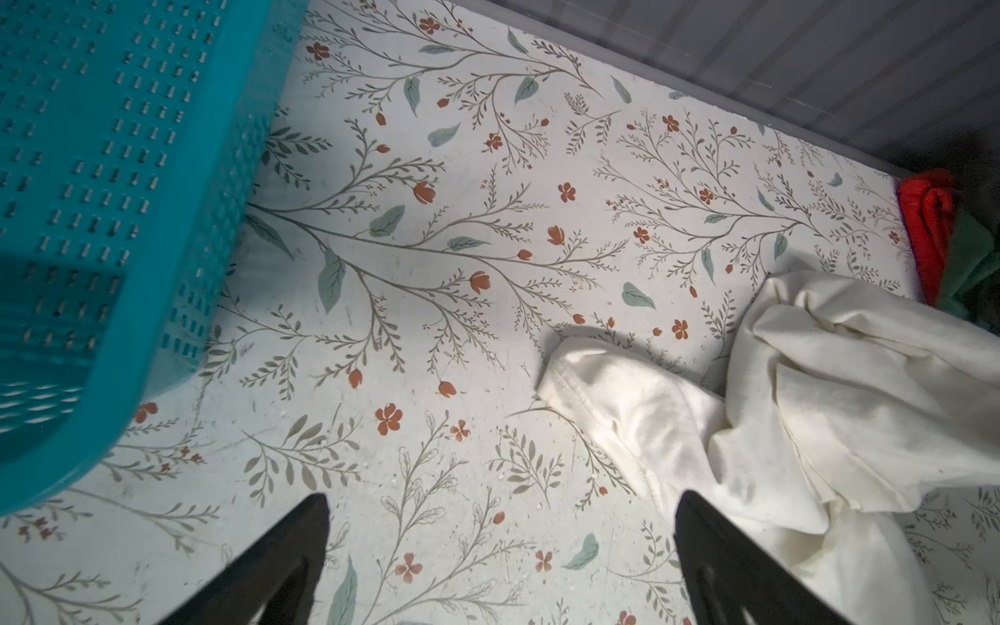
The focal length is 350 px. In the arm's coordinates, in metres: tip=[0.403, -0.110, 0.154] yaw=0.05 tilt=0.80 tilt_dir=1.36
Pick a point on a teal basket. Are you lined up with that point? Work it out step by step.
Teal basket: at (140, 87)
Where the gripper would land if it went straight down: (443, 467)
Error right in the picture ≈ -0.198 m
Error up in the picture ≈ 0.213 m
Picture right, in the arm's axes = (cos(yaw), sin(yaw)) = (cos(0.05), sin(0.05)) = (0.999, 0.050)
Picture up, in the arm's axes = (-sin(yaw), cos(yaw)) = (-0.050, 0.999)
Move = error right × picture right + error up × picture up = -0.198 × (0.999, 0.050) + 0.213 × (-0.050, 0.999) = (-0.208, 0.203) m
Goal = tip + move = (0.403, -0.110) + (-0.208, 0.203) = (0.195, 0.093) m
Distance to move = √((-0.208)² + 0.203²) = 0.291 m
Lined up (within 0.02 m)? 0.291 ≥ 0.02, so no
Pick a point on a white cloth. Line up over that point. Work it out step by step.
White cloth: at (855, 417)
Where the gripper would land if it went straight down: (443, 467)
Error right in the picture ≈ 0.287 m
Error up in the picture ≈ 0.026 m
Picture right, in the arm's axes = (cos(yaw), sin(yaw)) = (cos(0.05), sin(0.05)) = (0.999, 0.050)
Picture up, in the arm's axes = (-sin(yaw), cos(yaw)) = (-0.050, 0.999)
Move = error right × picture right + error up × picture up = 0.287 × (0.999, 0.050) + 0.026 × (-0.050, 0.999) = (0.285, 0.040) m
Goal = tip + move = (0.403, -0.110) + (0.285, 0.040) = (0.688, -0.070) m
Distance to move = √(0.285² + 0.040²) = 0.288 m
Lined up before moving (within 0.02 m)? 0.288 ≥ 0.02, so no
